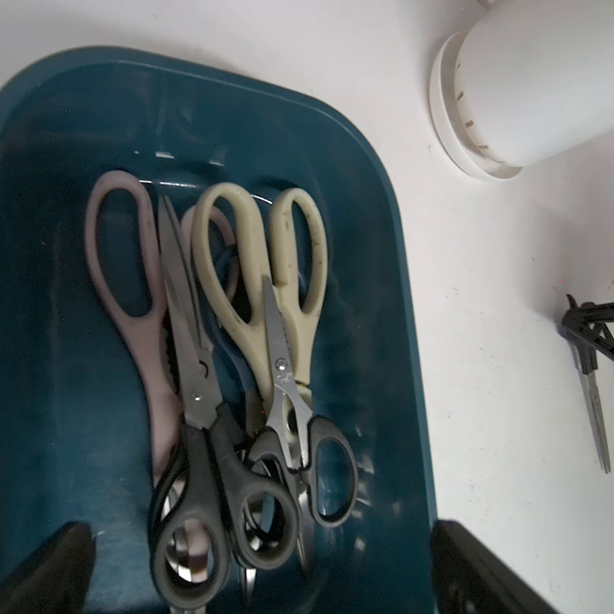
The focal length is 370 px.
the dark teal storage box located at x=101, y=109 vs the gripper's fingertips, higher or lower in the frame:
Higher
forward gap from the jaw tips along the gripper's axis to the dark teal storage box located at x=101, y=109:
0.095m
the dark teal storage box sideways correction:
Left 0.060m
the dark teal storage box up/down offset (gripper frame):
Up 0.092m
